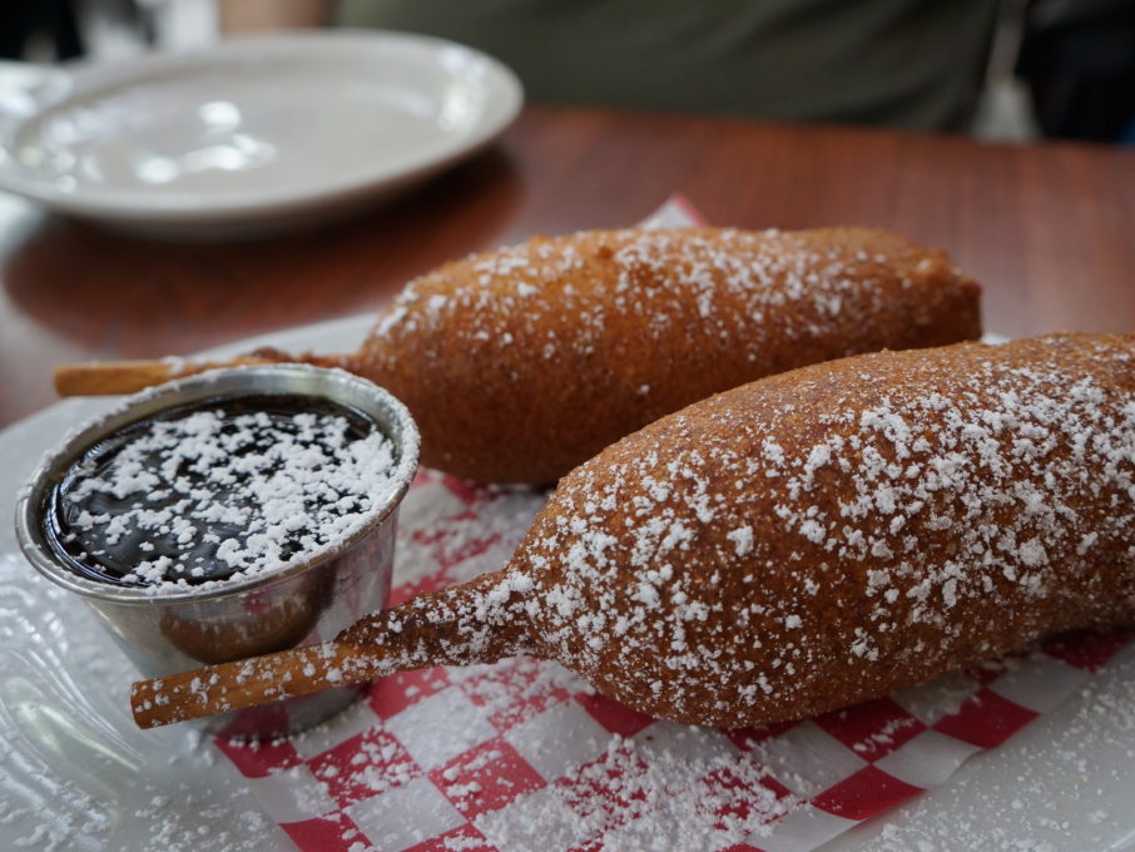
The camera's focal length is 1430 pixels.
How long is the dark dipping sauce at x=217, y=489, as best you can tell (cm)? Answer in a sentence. It comes to about 5.3 cm.
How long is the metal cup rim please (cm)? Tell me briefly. Probably 6.4 cm.
